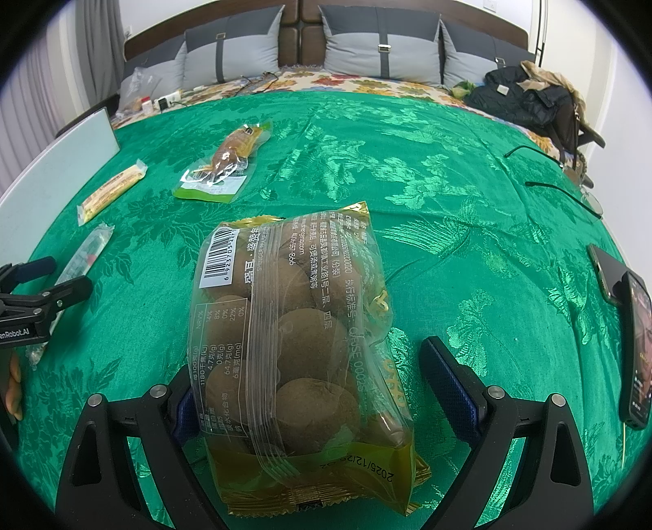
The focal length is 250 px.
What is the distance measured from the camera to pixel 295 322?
73mm

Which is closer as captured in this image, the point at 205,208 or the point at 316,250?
the point at 316,250

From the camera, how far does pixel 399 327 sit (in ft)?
0.395

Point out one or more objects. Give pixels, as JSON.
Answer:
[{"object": "phone", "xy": [635, 350]}]

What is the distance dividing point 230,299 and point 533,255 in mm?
210

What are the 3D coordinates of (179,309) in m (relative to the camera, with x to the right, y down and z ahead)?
(-0.084, 0.023, 0.128)

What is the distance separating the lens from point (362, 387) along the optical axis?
0.209ft

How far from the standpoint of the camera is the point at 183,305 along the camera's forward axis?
0.130 metres

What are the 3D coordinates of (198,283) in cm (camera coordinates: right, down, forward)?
(-4.6, 0.5, 8.4)

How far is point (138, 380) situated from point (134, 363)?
0.012 meters

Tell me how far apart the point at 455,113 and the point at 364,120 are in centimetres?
23.1

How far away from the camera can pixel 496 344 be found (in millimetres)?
110

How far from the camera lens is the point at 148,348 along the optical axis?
112 mm

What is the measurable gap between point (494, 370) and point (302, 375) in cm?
10.4

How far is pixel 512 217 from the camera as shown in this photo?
17.3 centimetres

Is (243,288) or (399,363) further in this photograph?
(399,363)

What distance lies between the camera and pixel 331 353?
0.069 meters

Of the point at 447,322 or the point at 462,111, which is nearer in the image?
the point at 447,322
